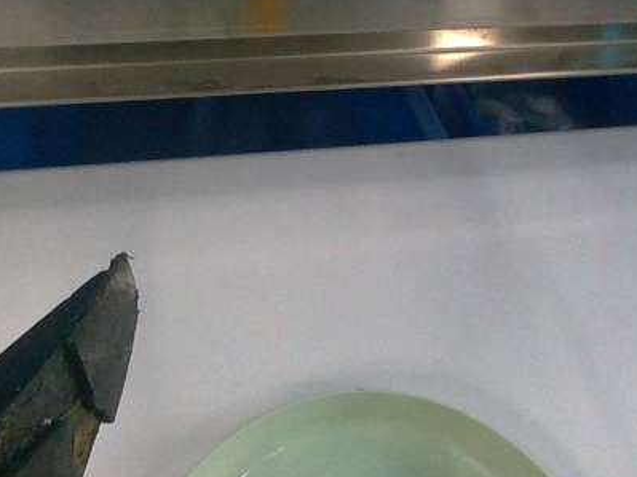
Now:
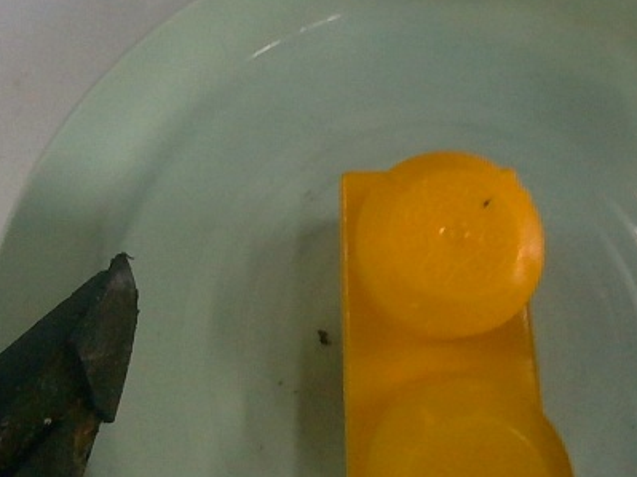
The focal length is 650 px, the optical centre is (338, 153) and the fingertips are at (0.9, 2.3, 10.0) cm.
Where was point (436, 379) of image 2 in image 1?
out of view
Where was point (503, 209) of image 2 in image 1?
out of view
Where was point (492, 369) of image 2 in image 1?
out of view
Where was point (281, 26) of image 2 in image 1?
[250, 461]
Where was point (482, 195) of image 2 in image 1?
out of view
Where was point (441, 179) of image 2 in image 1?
out of view
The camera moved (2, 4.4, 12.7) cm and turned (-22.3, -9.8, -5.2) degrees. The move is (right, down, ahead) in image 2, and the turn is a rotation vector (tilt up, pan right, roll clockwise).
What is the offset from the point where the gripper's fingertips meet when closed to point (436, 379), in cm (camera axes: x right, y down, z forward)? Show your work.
Same point in image 1: out of view, so can't triangulate
Depth by eye ~ 9.2 cm
Right of the camera = (x - centre x) * depth / focal length = (436 - 338) * 9.2 / 650 = 1.4 cm
Down from the camera = (y - centre y) * depth / focal length = (379 - 153) * 9.2 / 650 = 3.2 cm
Offset = (right, down, depth) - fingertips = (1.4, 3.2, 9.2) - (0.9, 2.3, 10.0) = (0.5, 0.9, -0.8) cm
If I closed now, would that point be between the fingertips? yes
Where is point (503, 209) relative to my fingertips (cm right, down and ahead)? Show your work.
Same point in image 1: out of view, so can't triangulate
Depth by eye ~ 9.2 cm
Right of the camera = (x - centre x) * depth / focal length = (503 - 338) * 9.2 / 650 = 2.3 cm
Down from the camera = (y - centre y) * depth / focal length = (209 - 153) * 9.2 / 650 = 0.8 cm
Offset = (right, down, depth) - fingertips = (2.3, 0.8, 9.2) - (0.9, 2.3, 10.0) = (1.4, -1.5, -0.8) cm
If I closed now, would that point be between the fingertips? maybe
